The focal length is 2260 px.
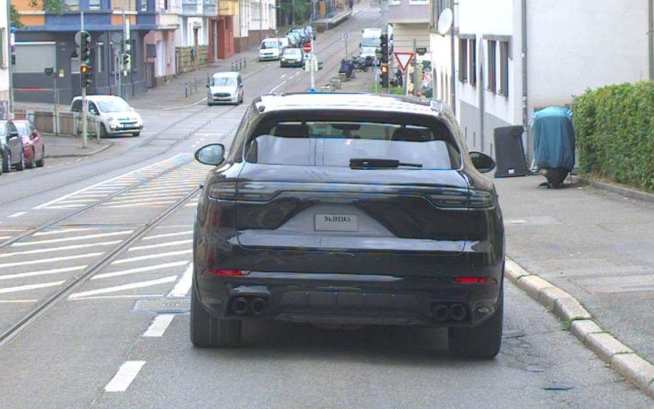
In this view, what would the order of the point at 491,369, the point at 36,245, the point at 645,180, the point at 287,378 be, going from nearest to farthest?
the point at 287,378, the point at 491,369, the point at 36,245, the point at 645,180

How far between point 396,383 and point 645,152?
73.8ft

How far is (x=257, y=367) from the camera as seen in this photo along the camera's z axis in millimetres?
13329

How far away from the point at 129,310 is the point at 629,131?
69.3ft

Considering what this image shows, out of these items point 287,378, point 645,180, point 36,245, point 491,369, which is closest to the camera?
point 287,378

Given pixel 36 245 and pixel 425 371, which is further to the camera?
pixel 36 245

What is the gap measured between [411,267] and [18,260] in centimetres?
981

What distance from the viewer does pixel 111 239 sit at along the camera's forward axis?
83.8ft

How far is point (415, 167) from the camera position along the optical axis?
1326cm

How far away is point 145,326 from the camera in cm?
1553

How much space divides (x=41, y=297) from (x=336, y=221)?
5.48m

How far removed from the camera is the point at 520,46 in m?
54.1

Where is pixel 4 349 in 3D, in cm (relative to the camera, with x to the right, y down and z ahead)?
(-202, 91, 1428)

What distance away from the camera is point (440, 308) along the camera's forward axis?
13.3 meters

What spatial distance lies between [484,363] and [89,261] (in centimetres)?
875

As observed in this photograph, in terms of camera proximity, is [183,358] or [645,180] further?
[645,180]

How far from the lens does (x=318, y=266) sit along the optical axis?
13.3 metres

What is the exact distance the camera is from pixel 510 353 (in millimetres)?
14003

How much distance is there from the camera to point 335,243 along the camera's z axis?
1325 cm

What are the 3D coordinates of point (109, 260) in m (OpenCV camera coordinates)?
(-2.13, 0.54, 22.26)

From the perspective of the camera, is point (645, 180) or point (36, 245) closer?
point (36, 245)

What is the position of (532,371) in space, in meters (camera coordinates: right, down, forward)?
(1.24, 1.00, 13.72)

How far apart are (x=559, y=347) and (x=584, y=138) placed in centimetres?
2337
